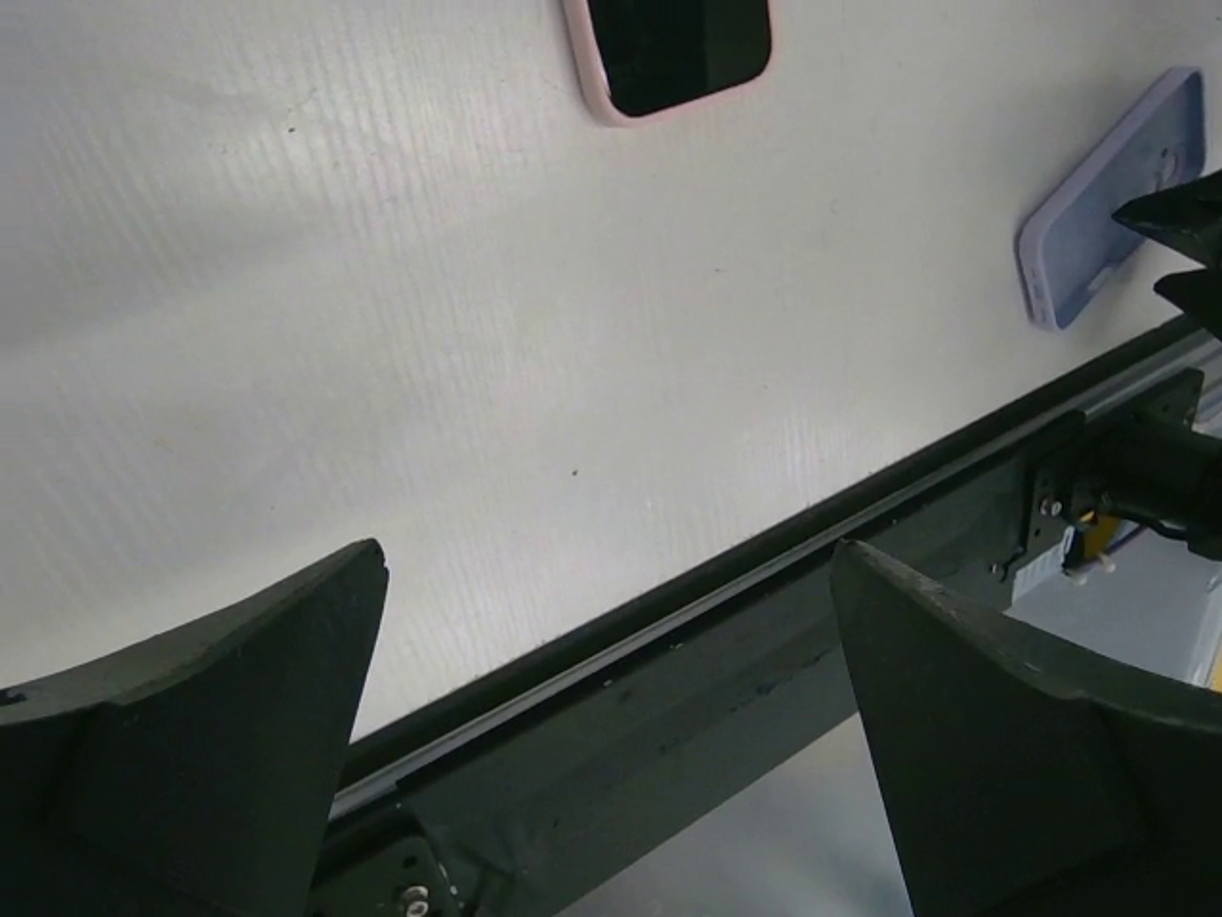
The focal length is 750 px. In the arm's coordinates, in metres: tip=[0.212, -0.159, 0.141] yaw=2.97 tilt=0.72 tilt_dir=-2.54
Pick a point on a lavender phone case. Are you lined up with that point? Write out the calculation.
Lavender phone case: pixel (1072, 243)
Going straight down, the gripper lands at: (407, 393)
Error right in the image ≈ 0.368 m
Error up in the image ≈ 0.027 m
Image right, in the arm's axes = (cos(yaw), sin(yaw)) = (cos(2.97), sin(2.97)) = (-0.985, 0.171)
Image up, in the arm's axes = (-sin(yaw), cos(yaw)) = (-0.171, -0.985)
Move = error right × image right + error up × image up = 0.368 × (-0.985, 0.171) + 0.027 × (-0.171, -0.985) = (-0.367, 0.036) m
Target = tip + move = (0.212, -0.159) + (-0.367, 0.036) = (-0.155, -0.123) m
Distance to move = √((-0.367)² + 0.036²) = 0.369 m
Lined up (within 0.02 m)? 0.369 ≥ 0.02, so no
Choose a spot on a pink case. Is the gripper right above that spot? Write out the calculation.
Pink case: pixel (587, 52)
Going straight down, the gripper lands at: (407, 393)
Error right in the image ≈ 0.064 m
Error up in the image ≈ 0.103 m
Image right, in the arm's axes = (cos(yaw), sin(yaw)) = (cos(2.97), sin(2.97)) = (-0.985, 0.171)
Image up, in the arm's axes = (-sin(yaw), cos(yaw)) = (-0.171, -0.985)
Move = error right × image right + error up × image up = 0.064 × (-0.985, 0.171) + 0.103 × (-0.171, -0.985) = (-0.081, -0.091) m
Target = tip + move = (0.212, -0.159) + (-0.081, -0.091) = (0.131, -0.250) m
Distance to move = √((-0.081)² + (-0.091)²) = 0.122 m
Lined up (within 0.02 m)? 0.122 ≥ 0.02, so no
